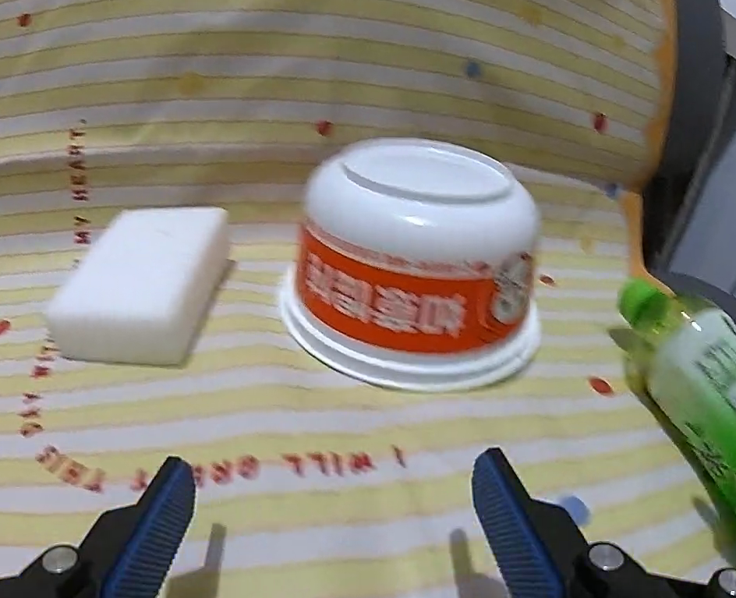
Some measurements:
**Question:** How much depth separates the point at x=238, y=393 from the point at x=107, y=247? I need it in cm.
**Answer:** 3.2cm

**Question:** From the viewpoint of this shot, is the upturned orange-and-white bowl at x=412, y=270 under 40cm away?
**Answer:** yes

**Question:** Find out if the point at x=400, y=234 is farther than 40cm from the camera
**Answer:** no

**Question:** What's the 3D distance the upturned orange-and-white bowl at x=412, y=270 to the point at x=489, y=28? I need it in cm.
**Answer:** 19.6cm

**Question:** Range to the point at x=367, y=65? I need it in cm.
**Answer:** 26.6cm

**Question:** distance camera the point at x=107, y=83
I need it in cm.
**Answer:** 23.5cm

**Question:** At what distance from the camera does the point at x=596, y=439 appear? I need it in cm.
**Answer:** 20.5cm

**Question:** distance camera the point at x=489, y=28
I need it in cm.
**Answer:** 27.3cm

